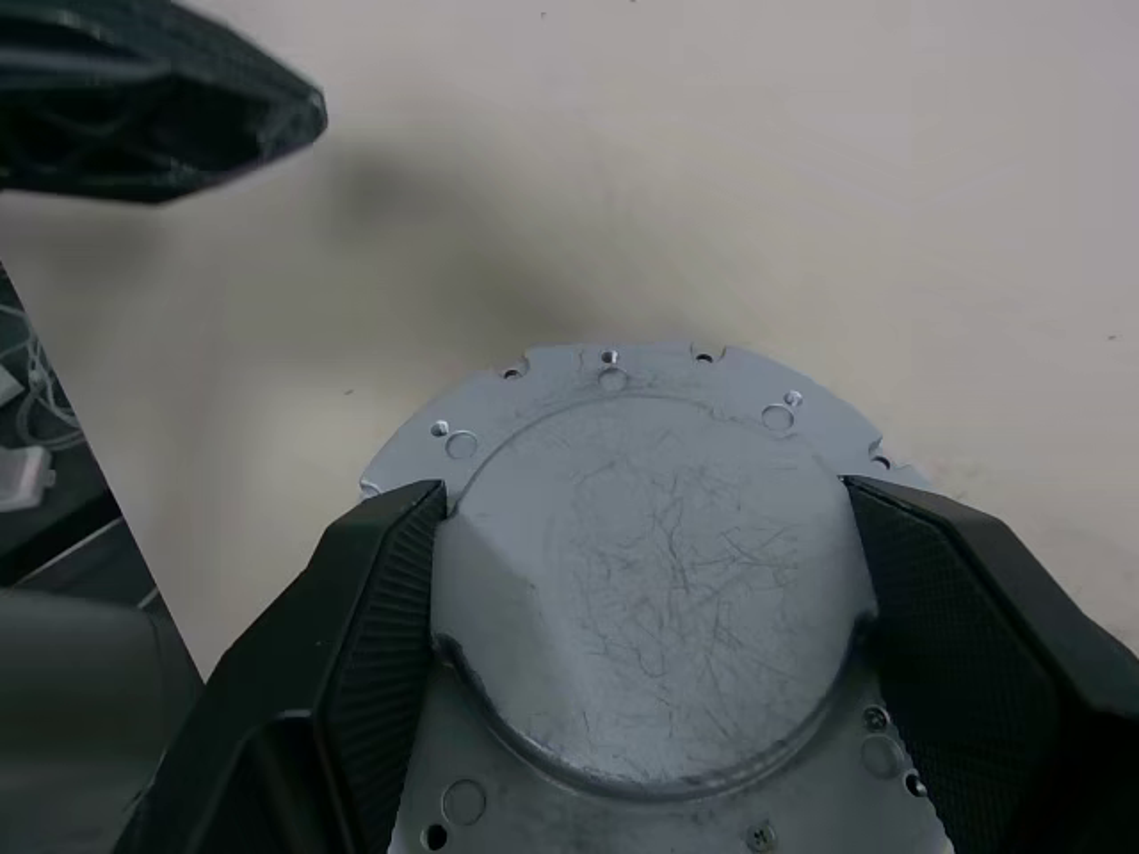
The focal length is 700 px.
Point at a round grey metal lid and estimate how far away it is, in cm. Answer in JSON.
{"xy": [654, 582], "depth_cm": 8.8}
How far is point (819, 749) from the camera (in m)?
0.079
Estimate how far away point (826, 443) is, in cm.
10.3
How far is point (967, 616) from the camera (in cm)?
6.8
